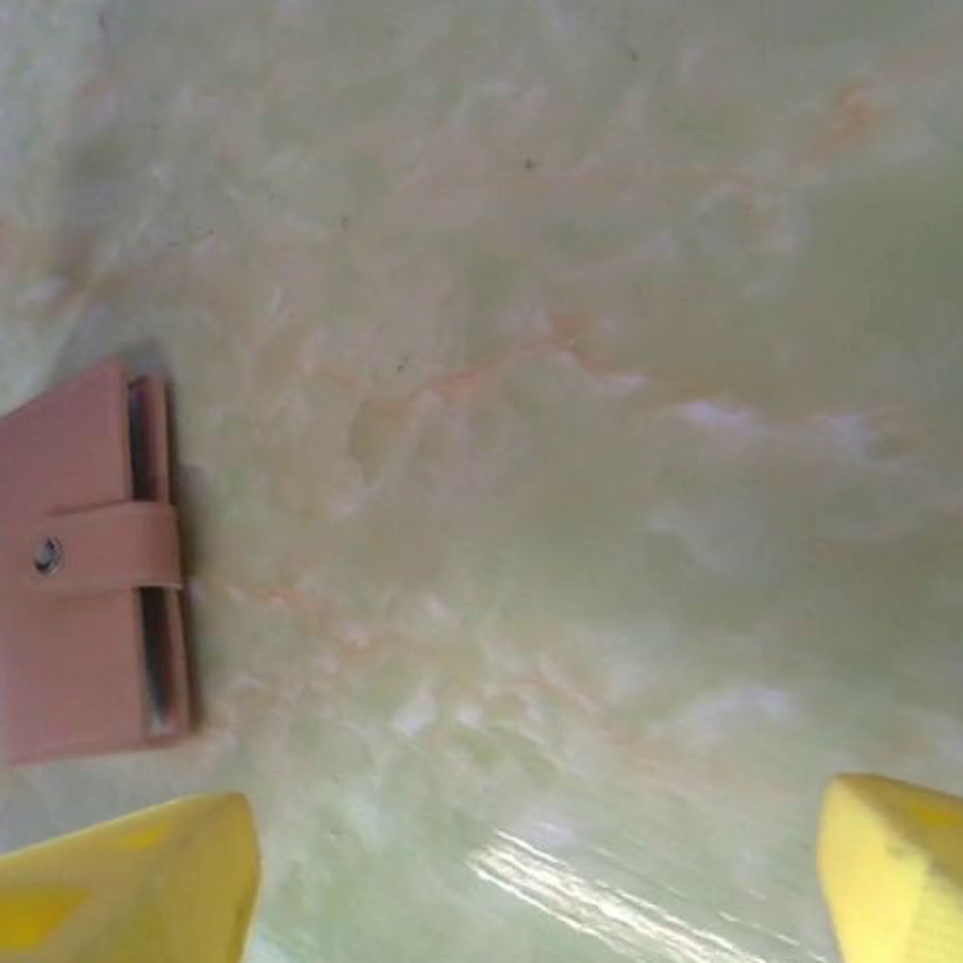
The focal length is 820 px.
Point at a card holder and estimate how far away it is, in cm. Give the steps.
Pixel: (76, 465)
Opposite edges: (71, 380), (98, 752)
Size in the image = √((98 − 71)² + (752 − 380)²) = 373 px
Real size ≈ 10.3 cm
Depth = focal length × real size ÷ size in the image = 820 × 10.3 ÷ 373 = 22.6 cm
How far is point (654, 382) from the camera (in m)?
0.161
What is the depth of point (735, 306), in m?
0.154
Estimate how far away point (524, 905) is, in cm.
16.8
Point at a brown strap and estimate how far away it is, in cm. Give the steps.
Pixel: (122, 545)
Opposite edges: (100, 507), (104, 590)
Size in the image = √((104 − 100)² + (590 − 507)²) = 83 px
Real size ≈ 2.2 cm
Depth = focal length × real size ÷ size in the image = 820 × 2.2 ÷ 83 = 21.7 cm
